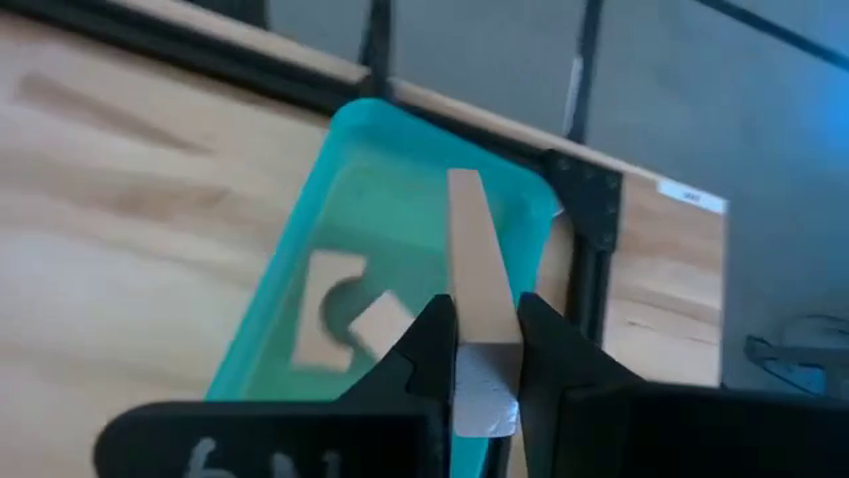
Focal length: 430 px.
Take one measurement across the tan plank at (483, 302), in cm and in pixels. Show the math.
True size ≈ 1.3 cm
Opposite edges: (454, 303), (513, 302)
Size in the image = √((513 - 454)² + (303 - 302)²) = 59 px
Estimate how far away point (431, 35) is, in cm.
133.1
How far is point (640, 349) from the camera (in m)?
0.312
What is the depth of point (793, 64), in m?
1.801
